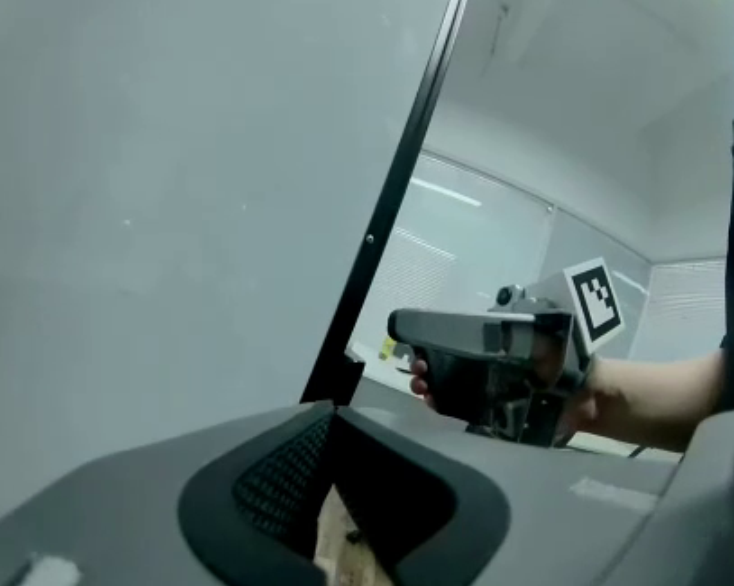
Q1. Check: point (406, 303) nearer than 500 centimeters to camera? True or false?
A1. True.

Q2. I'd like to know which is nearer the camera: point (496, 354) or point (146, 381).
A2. Point (146, 381).

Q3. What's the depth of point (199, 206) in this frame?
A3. 13.3 centimeters.

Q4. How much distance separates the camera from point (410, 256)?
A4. 212.2 centimeters.

